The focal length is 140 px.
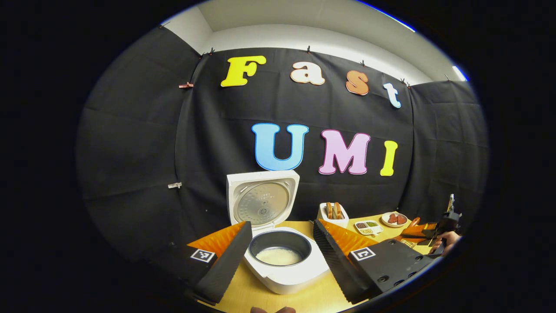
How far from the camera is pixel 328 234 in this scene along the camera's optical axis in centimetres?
10.3

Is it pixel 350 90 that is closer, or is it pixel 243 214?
pixel 243 214

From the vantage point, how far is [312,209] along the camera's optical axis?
820 millimetres

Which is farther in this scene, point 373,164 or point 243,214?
point 373,164

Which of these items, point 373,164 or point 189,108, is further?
point 373,164

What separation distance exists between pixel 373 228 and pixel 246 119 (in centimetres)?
103.7

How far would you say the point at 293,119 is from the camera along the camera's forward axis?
0.78 meters

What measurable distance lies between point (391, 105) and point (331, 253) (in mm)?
1285

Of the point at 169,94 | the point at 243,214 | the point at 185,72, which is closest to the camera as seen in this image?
the point at 243,214

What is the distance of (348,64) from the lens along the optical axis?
0.75 meters

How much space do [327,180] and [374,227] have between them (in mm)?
459

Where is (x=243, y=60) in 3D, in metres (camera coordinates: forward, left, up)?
(0.728, 0.248, 0.784)

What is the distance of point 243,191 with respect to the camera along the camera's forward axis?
354 mm

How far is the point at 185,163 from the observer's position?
73.7 centimetres

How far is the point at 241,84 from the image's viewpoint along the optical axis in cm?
74.4

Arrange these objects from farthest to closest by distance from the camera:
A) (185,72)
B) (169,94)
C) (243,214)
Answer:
(185,72)
(169,94)
(243,214)

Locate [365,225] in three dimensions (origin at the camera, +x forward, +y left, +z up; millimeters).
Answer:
(605, -509, -444)

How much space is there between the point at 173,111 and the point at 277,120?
0.67 m

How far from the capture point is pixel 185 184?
2.414 feet

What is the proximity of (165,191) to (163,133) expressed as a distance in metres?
0.38

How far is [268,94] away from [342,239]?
0.86 meters

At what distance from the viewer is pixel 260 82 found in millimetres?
752

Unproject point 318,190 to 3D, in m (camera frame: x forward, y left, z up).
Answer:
(0.814, -0.247, -0.221)
